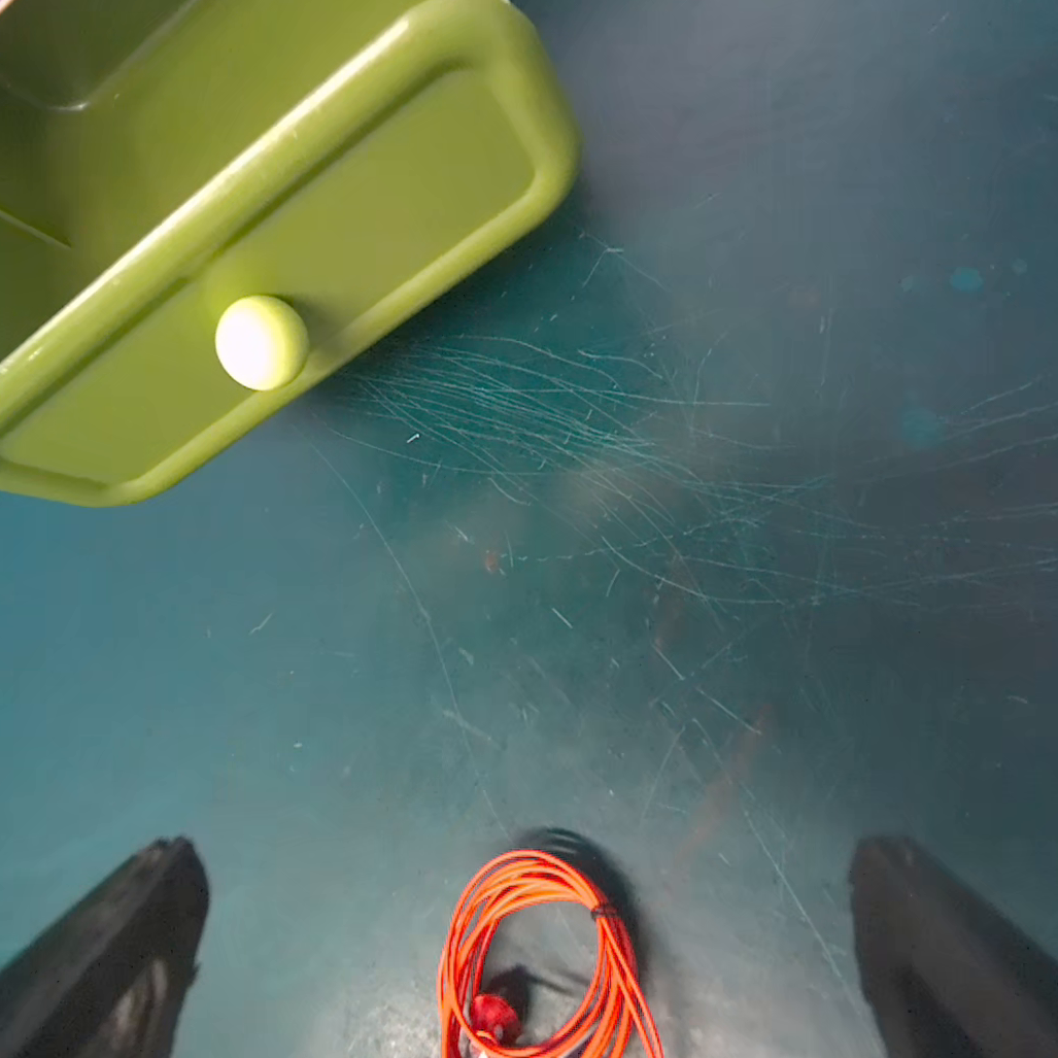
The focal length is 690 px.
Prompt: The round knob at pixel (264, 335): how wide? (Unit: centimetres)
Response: 2.4 centimetres.

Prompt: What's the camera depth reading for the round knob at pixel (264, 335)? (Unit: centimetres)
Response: 18.7 centimetres.

